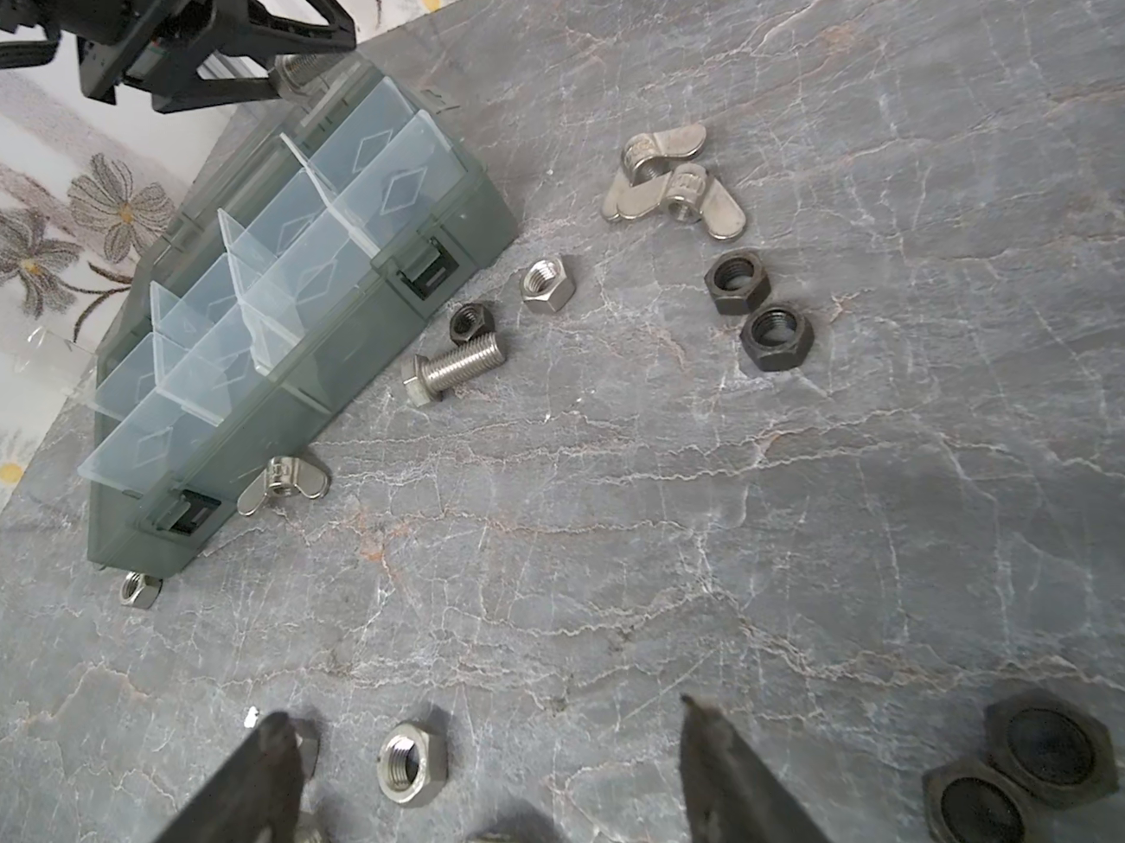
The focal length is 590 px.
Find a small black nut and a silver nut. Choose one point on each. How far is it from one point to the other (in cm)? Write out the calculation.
Small black nut: pixel (779, 335), depth ~ 21.5 cm
Silver nut: pixel (416, 750), depth ~ 22.4 cm
Offset in the image plane ~ 19.9 cm
Depth offset = 22.4 - 21.5 = 0.9 cm
Distance = sqrt(offset in the image plane**2 + depth offset**2) = sqrt(19.9**2 + 0.9**2) = 19.9 cm
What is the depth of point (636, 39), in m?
0.339
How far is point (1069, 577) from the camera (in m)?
0.149
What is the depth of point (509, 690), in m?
0.217
